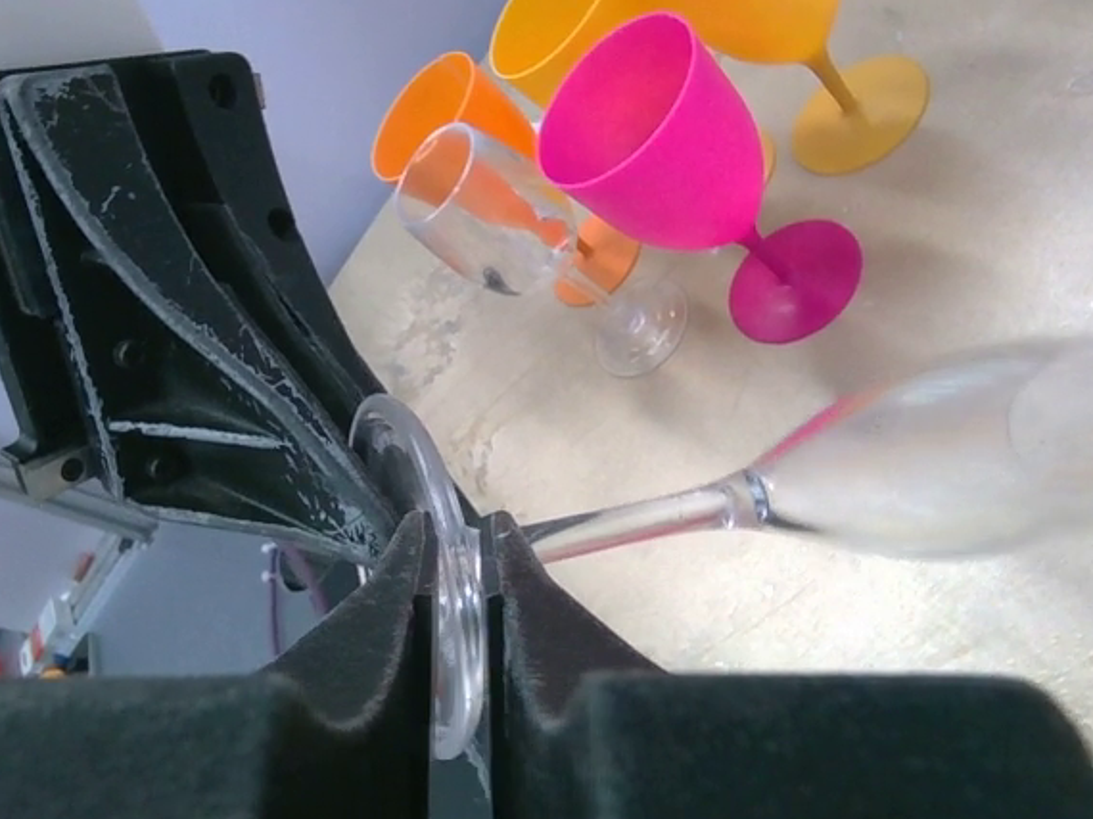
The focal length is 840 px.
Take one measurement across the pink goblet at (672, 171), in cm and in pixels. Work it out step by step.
Physical size ≈ 18.3 cm
Edge pixels: (583, 56), (801, 336)
Apparent size = √((801 − 583)² + (336 − 56)²) = 355 px
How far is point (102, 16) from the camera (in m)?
0.17
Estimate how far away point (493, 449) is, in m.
0.58
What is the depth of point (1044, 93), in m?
0.39
